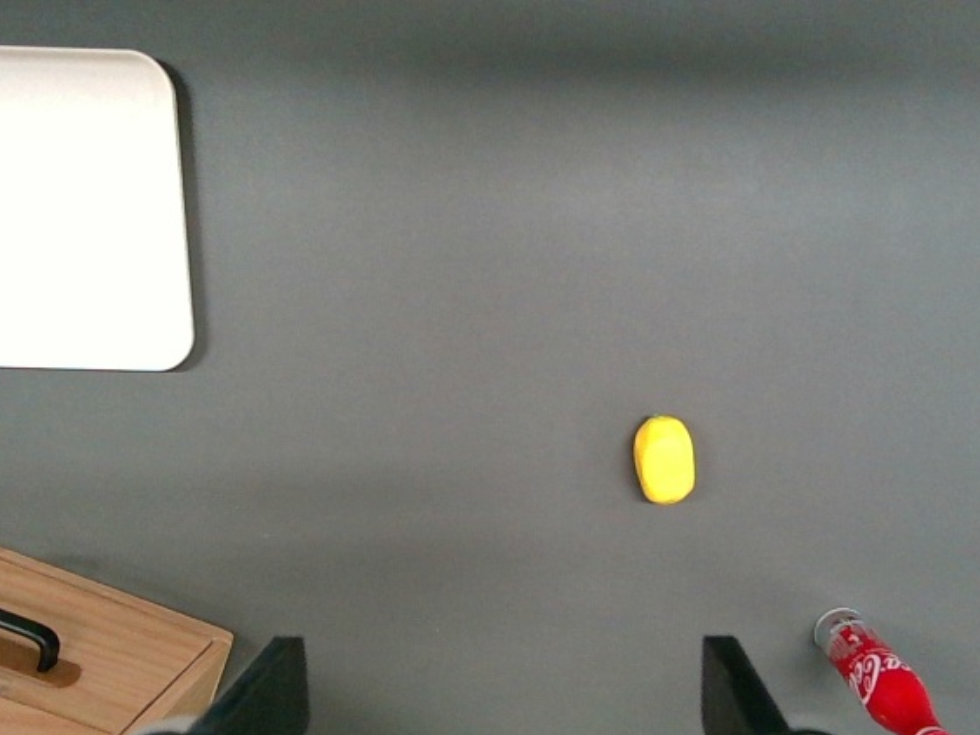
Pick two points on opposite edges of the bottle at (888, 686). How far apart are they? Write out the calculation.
Actual size ~ 4.9 cm
Edges: (864, 705), (911, 669)
Apparent size = sqrt((911 - 864)**2 + (705 - 669)**2) = 59 px
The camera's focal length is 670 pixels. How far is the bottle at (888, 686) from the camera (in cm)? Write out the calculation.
Distance = focal length * actual size / apparent size = 670 * 4.9 / 59 = 55.6 cm
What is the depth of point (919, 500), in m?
0.634
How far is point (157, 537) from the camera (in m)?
0.640
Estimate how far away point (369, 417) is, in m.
0.617
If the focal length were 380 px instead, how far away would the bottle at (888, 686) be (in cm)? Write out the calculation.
Distance = focal length * actual size / apparent size = 380 * 4.9 / 59 = 31.6 cm
